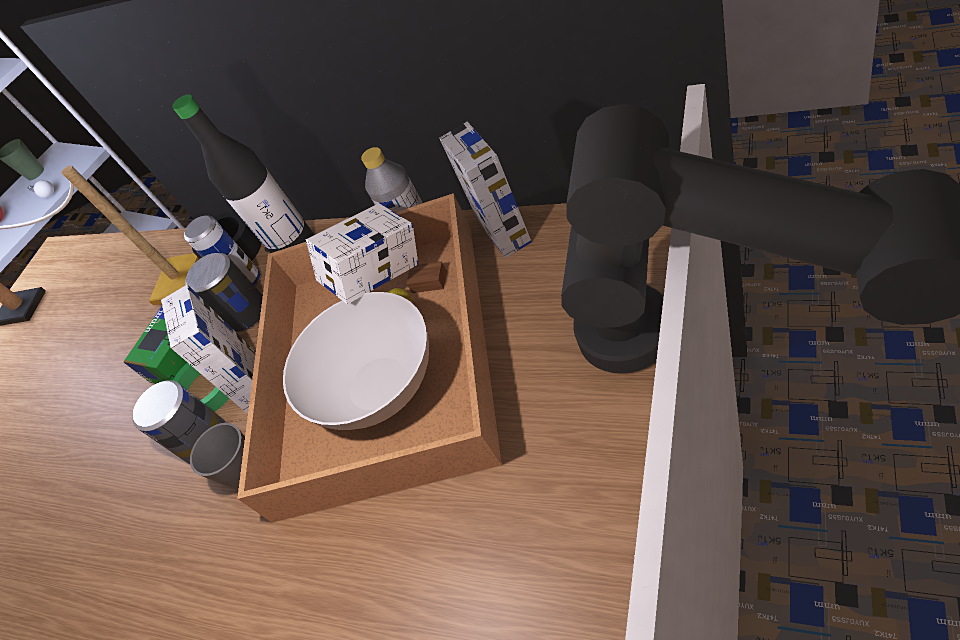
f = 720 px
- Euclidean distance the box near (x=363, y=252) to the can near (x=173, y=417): 32cm
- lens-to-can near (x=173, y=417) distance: 91cm
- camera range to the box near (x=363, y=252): 93cm
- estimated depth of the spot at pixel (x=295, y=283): 113cm
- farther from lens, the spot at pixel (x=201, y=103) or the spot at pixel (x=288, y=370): the spot at pixel (x=201, y=103)
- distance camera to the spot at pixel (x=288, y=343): 105cm
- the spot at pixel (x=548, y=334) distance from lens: 92cm
